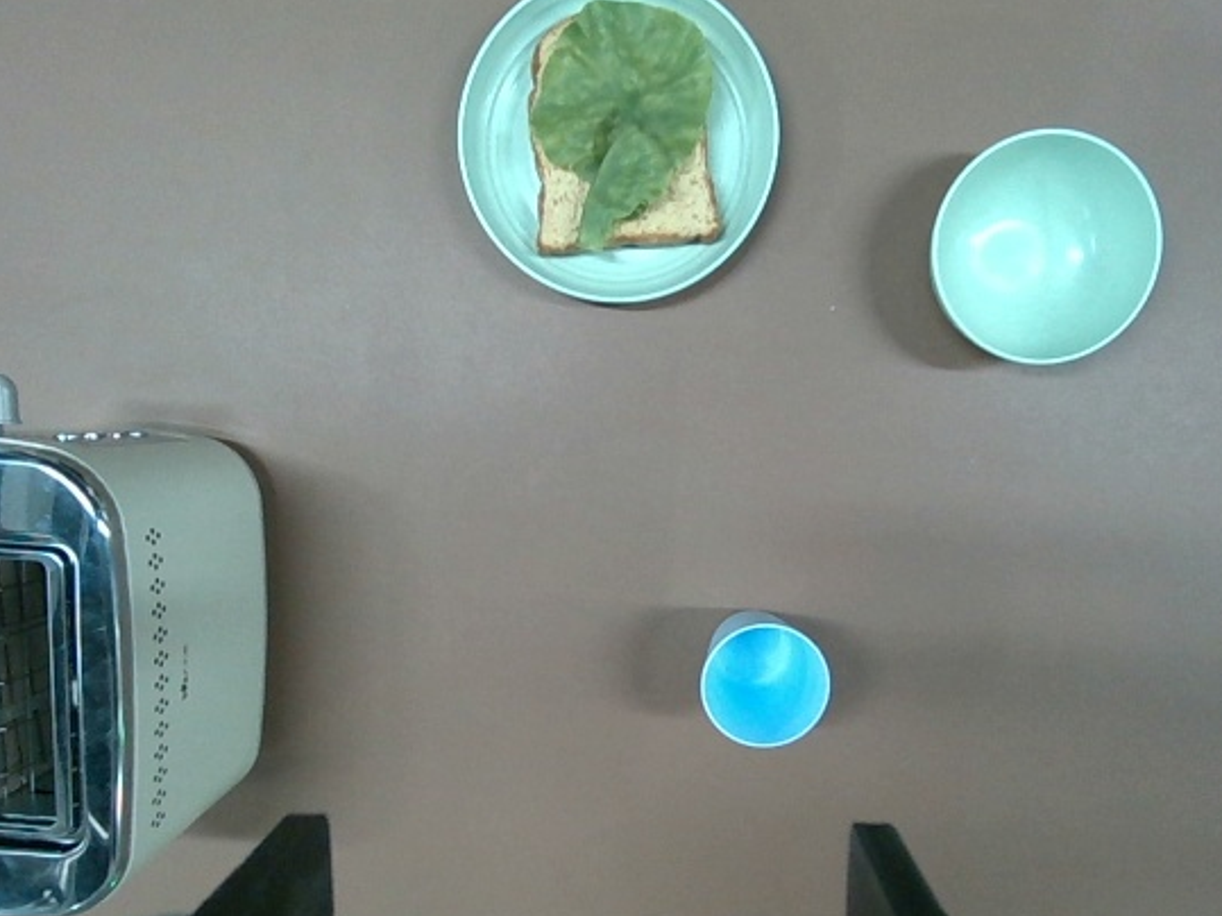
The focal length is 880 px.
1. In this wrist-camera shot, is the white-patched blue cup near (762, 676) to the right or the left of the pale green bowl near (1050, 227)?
Left.
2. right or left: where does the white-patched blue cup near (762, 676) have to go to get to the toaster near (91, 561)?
Left.
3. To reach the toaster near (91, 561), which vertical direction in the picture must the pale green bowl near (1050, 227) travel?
Down.
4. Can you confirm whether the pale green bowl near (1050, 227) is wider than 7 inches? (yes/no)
No.
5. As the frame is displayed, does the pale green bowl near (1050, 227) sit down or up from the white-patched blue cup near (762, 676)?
Up.
